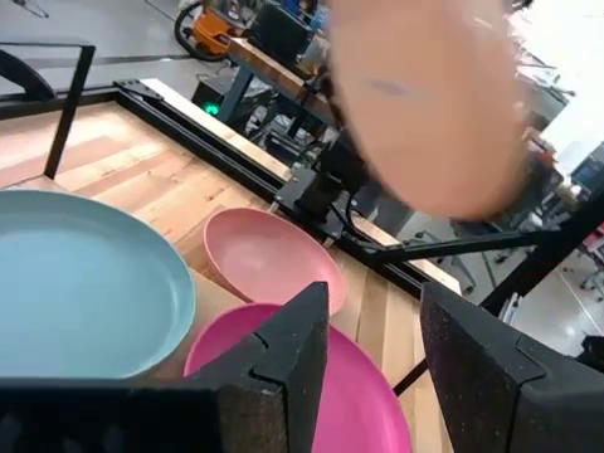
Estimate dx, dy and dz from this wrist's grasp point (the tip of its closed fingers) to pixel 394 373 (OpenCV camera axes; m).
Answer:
(0.095, 0.164, 0.392)

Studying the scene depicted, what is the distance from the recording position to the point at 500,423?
0.203ft

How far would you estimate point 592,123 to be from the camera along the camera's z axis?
12.053 ft

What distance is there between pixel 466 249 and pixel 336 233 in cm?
21.4

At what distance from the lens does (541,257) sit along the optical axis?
0.615 metres

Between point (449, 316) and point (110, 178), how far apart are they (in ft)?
1.702

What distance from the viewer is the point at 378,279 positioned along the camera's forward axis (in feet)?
2.193

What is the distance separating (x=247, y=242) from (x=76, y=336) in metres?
0.296

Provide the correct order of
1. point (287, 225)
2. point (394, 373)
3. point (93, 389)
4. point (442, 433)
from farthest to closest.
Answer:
point (287, 225) > point (394, 373) > point (442, 433) > point (93, 389)

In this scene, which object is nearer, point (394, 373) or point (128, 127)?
point (394, 373)

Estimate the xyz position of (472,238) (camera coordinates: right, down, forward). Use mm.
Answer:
(280, 20, 642)

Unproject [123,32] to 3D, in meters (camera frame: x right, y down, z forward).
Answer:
(-1.448, -1.596, 3.494)

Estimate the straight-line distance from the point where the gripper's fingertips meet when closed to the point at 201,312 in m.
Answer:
0.281

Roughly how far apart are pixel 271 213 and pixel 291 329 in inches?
23.01

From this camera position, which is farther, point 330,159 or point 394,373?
point 330,159

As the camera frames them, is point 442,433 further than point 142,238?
Yes

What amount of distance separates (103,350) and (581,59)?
4691mm

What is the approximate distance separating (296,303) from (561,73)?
4706mm

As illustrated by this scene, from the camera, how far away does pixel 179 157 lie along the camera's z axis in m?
0.651

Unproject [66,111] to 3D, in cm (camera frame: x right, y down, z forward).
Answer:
(-20.1, -9.9, 37.1)

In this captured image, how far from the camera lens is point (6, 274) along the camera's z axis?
29.7cm

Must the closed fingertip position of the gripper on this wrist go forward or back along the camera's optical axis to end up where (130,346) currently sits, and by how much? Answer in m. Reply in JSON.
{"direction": "forward", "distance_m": 0.186}

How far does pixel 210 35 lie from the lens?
3.947 meters

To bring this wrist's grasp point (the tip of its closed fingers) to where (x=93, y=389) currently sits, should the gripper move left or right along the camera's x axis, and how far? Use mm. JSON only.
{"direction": "left", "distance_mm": 39}

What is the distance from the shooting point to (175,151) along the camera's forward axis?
65.8cm

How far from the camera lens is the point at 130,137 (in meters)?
0.621

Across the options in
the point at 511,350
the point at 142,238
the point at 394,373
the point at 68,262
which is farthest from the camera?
the point at 394,373
